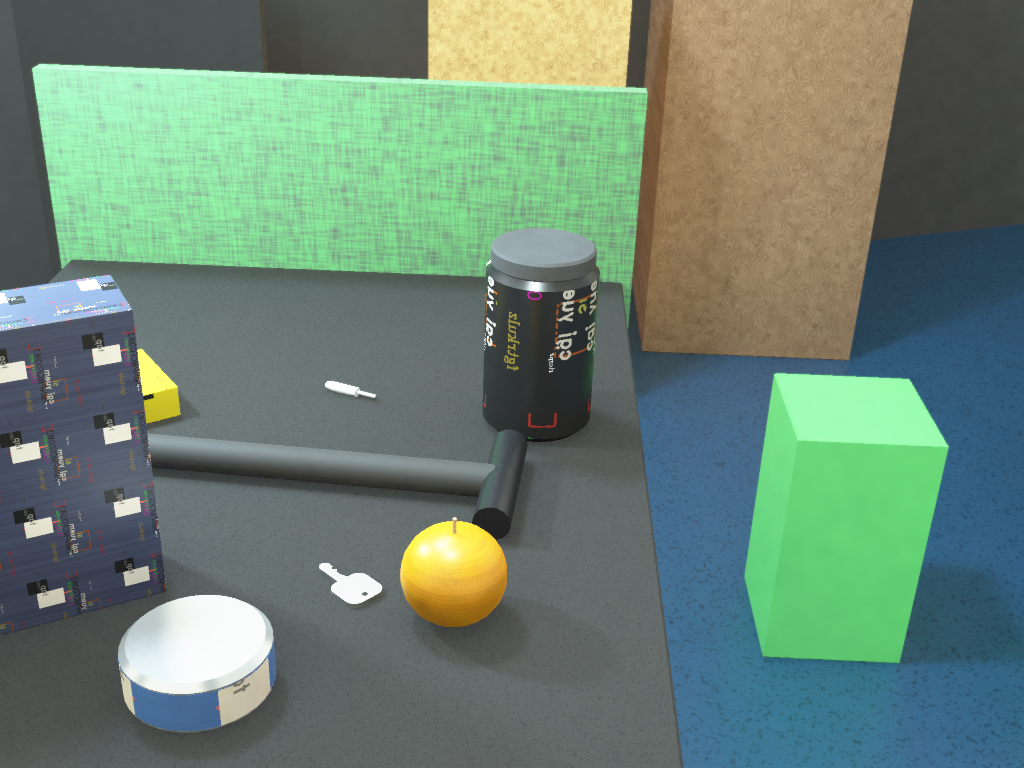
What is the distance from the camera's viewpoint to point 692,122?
2903mm

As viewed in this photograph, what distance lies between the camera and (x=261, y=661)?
2.179ft

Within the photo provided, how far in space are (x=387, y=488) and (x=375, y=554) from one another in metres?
0.077

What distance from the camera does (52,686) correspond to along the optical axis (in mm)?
686

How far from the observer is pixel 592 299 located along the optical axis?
91.4 centimetres

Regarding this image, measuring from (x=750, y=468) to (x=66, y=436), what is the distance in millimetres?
2135

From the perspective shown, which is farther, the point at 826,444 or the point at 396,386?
the point at 826,444

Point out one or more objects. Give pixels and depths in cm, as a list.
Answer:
- key (352,587): 77.2 cm
- plug (348,390): 100.9 cm

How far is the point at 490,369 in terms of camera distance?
3.092ft

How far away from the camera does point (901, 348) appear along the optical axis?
326.1cm

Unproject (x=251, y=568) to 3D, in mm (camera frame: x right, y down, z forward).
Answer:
(-172, 122, 793)

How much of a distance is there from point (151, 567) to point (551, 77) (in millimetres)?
1932

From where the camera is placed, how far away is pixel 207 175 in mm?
1219

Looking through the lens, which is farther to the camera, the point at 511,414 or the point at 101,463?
the point at 511,414

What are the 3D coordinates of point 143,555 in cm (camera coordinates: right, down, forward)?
(-22.9, 10.7, 74.8)

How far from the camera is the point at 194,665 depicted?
2.146ft

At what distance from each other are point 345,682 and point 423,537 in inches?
3.81

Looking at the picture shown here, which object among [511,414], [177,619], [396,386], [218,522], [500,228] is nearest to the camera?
[177,619]
